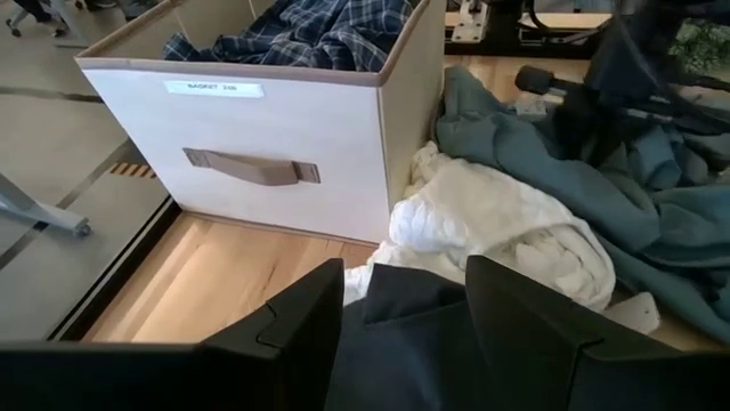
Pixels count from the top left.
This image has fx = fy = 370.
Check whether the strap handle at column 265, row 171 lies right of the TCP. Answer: no
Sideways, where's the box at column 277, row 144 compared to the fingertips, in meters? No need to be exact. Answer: I'd say 0.09 m to the left.
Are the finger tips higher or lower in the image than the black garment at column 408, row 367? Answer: In the image, the finger tips appear higher than the black garment at column 408, row 367.
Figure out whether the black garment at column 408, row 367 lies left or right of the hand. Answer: Going by the photo, right.
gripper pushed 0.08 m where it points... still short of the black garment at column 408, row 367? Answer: yes
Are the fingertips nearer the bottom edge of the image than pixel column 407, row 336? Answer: No.
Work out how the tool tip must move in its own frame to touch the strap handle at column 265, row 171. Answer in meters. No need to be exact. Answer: It's 0.11 m to the left, 0.03 m down and 0.24 m forward.
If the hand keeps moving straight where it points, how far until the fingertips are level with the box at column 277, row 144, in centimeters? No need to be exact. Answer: Looks like 23 cm.
